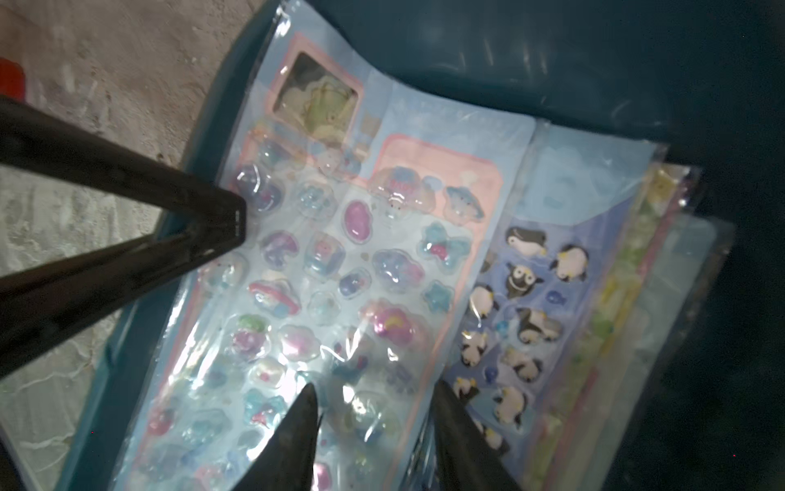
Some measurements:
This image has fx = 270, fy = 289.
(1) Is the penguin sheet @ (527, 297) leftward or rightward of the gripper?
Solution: Right, I think.
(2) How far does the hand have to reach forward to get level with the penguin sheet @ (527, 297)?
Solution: 14 mm forward.
